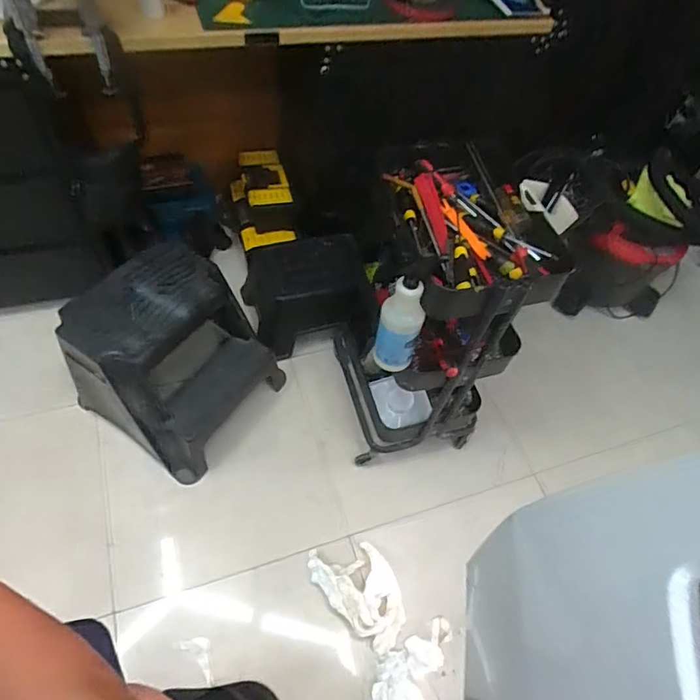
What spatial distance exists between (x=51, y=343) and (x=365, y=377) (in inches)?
40.84

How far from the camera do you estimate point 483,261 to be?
1.041 meters

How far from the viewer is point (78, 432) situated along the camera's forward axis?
155.3 centimetres

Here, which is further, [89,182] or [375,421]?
[375,421]

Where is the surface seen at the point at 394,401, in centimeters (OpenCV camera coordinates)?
(12.5, 14.5, 144.4)

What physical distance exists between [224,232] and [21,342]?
30.58 inches

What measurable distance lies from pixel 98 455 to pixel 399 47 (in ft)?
4.570

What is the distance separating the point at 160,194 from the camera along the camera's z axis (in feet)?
5.980

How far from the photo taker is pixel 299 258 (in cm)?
170.8

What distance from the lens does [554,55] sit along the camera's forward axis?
1450 millimetres

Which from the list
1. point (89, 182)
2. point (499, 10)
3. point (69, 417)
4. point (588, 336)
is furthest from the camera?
point (588, 336)

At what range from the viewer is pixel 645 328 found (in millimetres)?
1924

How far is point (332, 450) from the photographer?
62.25 inches

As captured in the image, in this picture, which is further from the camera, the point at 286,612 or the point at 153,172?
the point at 153,172

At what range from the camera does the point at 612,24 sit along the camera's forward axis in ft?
4.381

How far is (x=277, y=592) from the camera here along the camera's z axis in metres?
1.303

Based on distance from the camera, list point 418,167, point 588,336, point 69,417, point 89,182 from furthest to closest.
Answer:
point 588,336 > point 69,417 > point 89,182 > point 418,167

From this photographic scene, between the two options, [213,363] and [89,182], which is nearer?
[89,182]

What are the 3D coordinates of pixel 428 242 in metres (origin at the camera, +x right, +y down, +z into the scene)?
(0.165, -0.227, 1.081)

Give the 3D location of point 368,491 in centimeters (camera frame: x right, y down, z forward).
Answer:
(5.5, 41.6, 150.3)

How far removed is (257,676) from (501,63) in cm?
172.6

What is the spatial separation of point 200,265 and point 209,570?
81.1 cm

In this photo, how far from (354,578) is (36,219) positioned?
1.268 metres
